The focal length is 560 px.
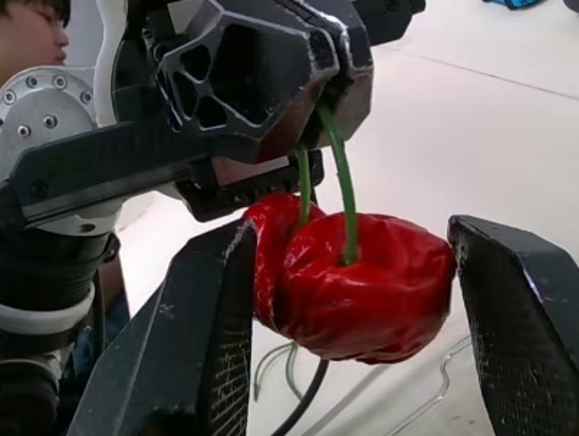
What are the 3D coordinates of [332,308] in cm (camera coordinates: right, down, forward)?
(0.7, 1.5, 9.5)

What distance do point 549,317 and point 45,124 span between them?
0.697 ft

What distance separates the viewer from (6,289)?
0.845ft

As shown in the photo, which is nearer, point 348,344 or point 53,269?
point 348,344

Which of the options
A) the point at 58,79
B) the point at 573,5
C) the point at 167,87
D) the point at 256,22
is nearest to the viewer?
the point at 256,22

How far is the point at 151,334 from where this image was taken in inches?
2.57

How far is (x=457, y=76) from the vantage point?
52.2cm

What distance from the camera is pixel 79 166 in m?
0.136

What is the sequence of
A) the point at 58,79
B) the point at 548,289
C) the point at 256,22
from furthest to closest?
the point at 58,79 → the point at 256,22 → the point at 548,289

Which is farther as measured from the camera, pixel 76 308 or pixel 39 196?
pixel 76 308

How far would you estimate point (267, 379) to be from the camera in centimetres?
35.5

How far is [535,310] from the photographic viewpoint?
0.066 meters

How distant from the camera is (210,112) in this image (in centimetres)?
11.7

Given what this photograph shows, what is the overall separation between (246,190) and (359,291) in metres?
0.068

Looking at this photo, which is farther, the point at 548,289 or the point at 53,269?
the point at 53,269

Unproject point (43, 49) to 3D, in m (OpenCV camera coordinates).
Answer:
(-0.369, -0.253, 0.842)

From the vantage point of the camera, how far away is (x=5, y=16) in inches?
32.08

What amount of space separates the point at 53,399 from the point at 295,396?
5.12 inches

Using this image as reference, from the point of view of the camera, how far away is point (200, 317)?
6.6 cm

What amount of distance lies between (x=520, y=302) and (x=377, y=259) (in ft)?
0.092

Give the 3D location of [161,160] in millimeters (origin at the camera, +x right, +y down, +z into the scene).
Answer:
(-32, -14, 141)

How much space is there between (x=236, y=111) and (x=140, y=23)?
0.052 meters

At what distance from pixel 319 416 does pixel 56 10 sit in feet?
2.519
